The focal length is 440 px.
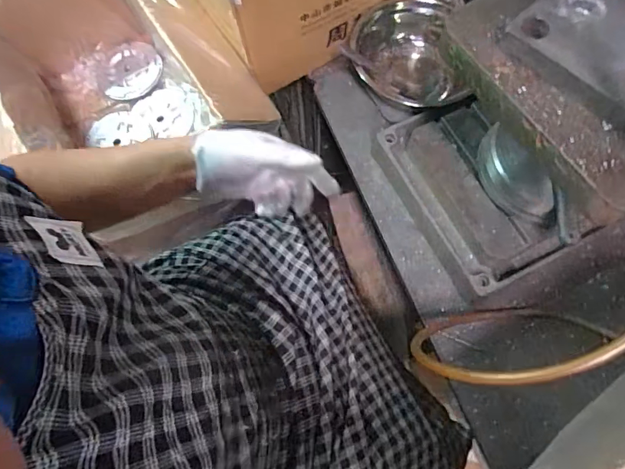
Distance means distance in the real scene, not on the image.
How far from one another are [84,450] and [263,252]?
47.4 centimetres

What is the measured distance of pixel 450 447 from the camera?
64.3 cm

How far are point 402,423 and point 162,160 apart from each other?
0.463m

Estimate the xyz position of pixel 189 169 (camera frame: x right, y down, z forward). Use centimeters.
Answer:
(-12.3, -6.5, 44.4)

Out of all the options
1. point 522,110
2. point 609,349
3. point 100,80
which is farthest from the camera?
point 100,80

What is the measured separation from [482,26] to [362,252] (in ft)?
2.141

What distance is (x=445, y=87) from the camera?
783 mm

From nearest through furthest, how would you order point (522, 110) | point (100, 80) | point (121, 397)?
point (121, 397) → point (522, 110) → point (100, 80)

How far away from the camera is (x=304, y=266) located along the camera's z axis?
0.668 meters

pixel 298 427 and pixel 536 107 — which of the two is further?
pixel 298 427

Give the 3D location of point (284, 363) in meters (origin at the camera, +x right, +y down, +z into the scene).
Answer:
(-0.034, 0.157, 0.541)

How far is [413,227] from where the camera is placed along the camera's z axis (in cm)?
72.1

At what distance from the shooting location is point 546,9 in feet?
1.369

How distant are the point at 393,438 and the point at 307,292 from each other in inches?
8.98

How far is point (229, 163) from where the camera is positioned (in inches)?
17.12

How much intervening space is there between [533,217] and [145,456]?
563 millimetres

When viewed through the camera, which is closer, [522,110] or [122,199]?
[522,110]

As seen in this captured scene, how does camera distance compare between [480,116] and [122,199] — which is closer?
[122,199]

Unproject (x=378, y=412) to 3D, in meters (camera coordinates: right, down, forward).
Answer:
(0.090, 0.243, 0.605)

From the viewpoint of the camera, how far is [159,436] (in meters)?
0.268

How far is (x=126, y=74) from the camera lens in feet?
2.993

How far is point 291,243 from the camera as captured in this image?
2.268ft

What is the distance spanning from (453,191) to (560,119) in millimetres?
250
